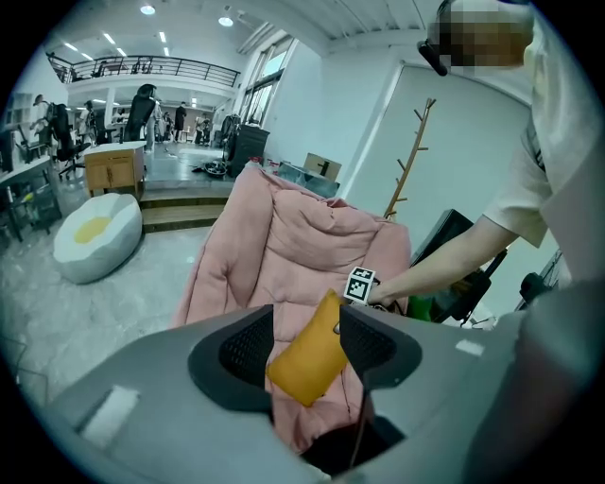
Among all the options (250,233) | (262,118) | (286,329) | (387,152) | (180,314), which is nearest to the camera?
(180,314)

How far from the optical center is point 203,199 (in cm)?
145.0

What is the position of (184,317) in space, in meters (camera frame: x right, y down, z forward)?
(-0.251, 0.167, 0.225)

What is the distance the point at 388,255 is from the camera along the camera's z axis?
451 mm

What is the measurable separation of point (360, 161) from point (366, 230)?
4.557ft

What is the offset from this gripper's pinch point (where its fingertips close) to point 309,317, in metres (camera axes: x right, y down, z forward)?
(0.012, 0.234, 0.368)

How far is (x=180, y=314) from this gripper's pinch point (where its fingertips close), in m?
0.31

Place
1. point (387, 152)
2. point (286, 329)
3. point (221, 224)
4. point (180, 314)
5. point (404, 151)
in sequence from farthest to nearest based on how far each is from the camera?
point (387, 152), point (404, 151), point (286, 329), point (221, 224), point (180, 314)

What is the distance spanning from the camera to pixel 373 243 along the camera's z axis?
1.601 feet

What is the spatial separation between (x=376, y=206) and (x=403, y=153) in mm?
627

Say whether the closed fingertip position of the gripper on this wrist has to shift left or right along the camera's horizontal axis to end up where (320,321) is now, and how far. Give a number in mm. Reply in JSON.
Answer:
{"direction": "right", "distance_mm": 41}

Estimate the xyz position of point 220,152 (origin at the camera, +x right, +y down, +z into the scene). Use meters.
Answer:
(-2.228, -2.286, 3.150)

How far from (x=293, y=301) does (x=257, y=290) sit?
0.13 m

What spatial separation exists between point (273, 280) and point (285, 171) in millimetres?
1246

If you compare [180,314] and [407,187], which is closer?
[180,314]

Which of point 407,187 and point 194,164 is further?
point 194,164

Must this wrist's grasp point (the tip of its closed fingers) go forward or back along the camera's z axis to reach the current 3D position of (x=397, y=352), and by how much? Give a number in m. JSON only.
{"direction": "back", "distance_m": 0.070}

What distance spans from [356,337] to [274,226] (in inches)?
15.54

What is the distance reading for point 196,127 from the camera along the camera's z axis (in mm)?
2850

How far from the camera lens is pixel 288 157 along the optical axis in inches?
81.45

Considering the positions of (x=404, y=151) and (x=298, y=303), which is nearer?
(x=298, y=303)

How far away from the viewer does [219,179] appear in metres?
1.81

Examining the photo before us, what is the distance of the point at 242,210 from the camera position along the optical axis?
1.153 ft

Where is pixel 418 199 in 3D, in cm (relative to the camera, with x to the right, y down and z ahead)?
(110.1, -36.9, 113.6)

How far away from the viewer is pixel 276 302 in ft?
1.48

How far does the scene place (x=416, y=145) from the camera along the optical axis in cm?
69.2

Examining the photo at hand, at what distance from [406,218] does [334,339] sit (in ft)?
4.56
